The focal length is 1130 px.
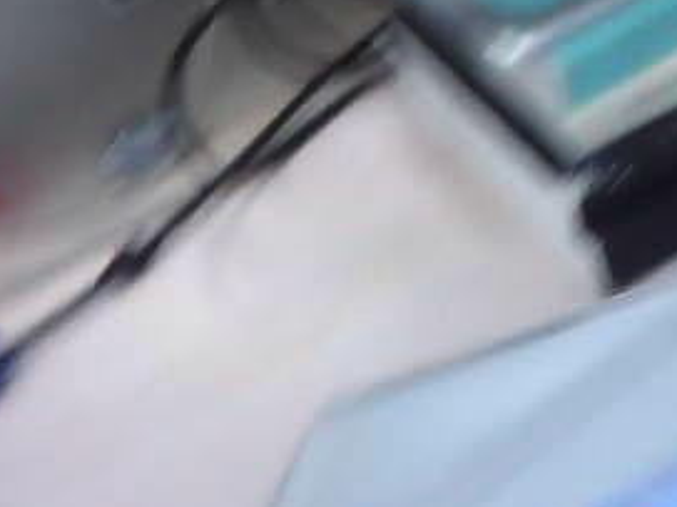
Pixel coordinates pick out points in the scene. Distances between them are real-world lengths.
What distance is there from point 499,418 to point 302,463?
8.4 centimetres

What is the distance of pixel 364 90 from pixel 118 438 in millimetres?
245

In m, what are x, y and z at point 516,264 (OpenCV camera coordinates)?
(0.082, 0.006, 0.518)

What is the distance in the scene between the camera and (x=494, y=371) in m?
0.48

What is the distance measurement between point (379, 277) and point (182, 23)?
19.7cm

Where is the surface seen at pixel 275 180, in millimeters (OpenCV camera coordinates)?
(-34, -40, 628)

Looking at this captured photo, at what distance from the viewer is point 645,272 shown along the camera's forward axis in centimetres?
48.3

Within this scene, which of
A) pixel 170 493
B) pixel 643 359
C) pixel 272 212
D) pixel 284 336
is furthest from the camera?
pixel 272 212

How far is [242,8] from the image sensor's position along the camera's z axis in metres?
0.63

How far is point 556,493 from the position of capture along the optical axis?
423 millimetres

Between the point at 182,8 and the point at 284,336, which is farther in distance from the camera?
the point at 182,8

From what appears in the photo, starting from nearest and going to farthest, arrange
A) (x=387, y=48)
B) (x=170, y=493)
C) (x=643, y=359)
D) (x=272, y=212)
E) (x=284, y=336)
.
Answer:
(x=643, y=359) < (x=170, y=493) < (x=284, y=336) < (x=272, y=212) < (x=387, y=48)

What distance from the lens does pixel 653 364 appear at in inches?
17.66

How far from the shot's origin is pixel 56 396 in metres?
0.56

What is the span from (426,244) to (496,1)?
124mm

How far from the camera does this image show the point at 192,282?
0.59 meters

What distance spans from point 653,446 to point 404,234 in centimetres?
18.2

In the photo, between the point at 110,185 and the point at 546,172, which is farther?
the point at 110,185

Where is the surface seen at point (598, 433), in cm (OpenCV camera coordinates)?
(10.1, 7.1, 43.4)

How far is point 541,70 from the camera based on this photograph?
471mm

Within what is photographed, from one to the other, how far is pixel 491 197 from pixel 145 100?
0.22 m

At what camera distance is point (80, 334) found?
0.59 m

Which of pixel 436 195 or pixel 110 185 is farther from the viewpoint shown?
pixel 110 185
